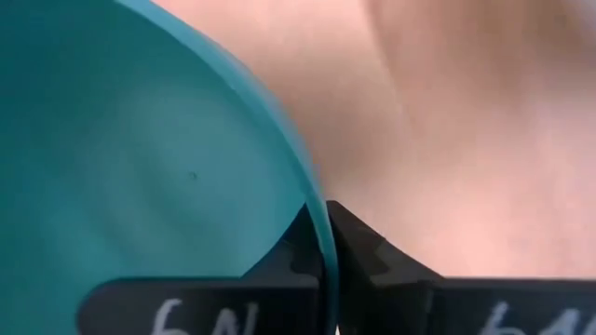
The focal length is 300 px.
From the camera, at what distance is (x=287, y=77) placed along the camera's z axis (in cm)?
14.3

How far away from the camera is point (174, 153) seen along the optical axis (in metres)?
0.126

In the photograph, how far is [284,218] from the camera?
12.1 cm

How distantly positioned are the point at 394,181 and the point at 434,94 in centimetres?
4.5

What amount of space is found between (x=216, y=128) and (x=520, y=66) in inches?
5.18

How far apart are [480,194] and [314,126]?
0.286 feet

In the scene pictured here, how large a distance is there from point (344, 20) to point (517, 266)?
0.149m

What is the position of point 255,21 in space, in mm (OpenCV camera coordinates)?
(-19, -67, 139)

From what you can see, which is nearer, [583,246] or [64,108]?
[64,108]

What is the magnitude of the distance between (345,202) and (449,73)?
77 mm

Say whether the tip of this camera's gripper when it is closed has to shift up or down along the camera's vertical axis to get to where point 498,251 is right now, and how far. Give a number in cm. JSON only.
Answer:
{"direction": "down", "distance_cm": 2.5}

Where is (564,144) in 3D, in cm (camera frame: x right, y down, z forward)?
(12.0, -1.0, 13.3)

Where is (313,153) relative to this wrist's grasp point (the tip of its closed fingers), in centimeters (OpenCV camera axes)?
(-0.2, -2.5, 4.1)

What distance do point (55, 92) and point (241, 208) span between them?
0.086 meters

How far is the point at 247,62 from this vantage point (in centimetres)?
14.4

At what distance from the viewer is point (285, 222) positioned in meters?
0.121

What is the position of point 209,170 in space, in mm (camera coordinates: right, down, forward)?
(-37, 2, 127)

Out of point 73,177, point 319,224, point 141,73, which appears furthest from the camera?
point 73,177

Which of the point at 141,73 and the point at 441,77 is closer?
the point at 141,73

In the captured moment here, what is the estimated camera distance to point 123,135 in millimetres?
125

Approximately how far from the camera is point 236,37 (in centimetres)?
14.2

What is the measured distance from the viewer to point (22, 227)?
0.131 meters

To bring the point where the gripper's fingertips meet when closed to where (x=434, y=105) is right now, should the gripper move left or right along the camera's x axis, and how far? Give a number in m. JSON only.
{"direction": "right", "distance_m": 0.053}

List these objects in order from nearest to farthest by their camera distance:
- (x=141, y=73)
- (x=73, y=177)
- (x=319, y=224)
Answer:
1. (x=319, y=224)
2. (x=141, y=73)
3. (x=73, y=177)

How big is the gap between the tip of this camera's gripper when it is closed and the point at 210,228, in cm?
5.6

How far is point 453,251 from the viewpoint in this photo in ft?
0.504

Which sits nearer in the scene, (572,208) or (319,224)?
(319,224)
